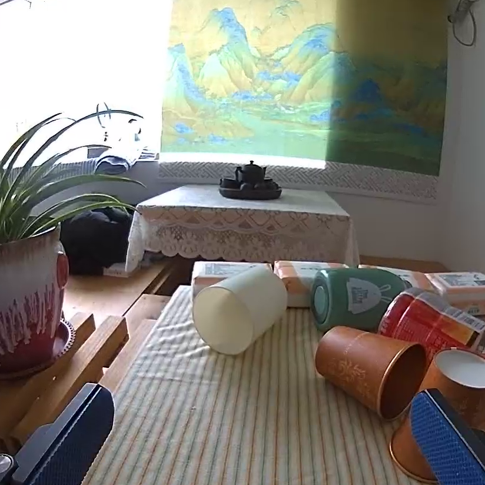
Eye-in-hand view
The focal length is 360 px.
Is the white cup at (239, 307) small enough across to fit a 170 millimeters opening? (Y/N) Y
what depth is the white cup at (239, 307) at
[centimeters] 35.4 centimeters
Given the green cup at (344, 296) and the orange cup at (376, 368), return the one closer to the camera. the orange cup
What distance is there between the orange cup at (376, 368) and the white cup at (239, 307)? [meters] 0.146 meters
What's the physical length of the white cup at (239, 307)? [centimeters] 11.0 centimeters
